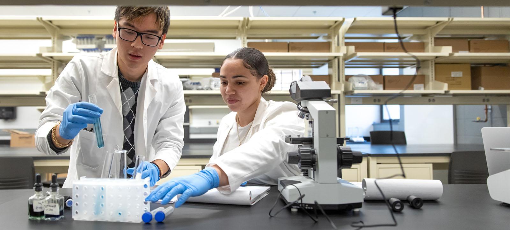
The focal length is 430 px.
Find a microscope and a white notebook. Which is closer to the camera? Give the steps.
Microscope: pixel (320, 155), depth ≈ 100.6 cm
White notebook: pixel (234, 196), depth ≈ 111.9 cm
Depths: 100.6 < 111.9
Closer: microscope
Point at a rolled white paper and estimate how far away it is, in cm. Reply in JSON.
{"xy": [402, 188], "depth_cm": 114.3}
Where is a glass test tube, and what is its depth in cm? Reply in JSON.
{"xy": [97, 124], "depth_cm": 119.2}
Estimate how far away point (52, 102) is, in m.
1.456
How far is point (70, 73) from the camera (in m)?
1.523
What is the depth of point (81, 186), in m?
0.969
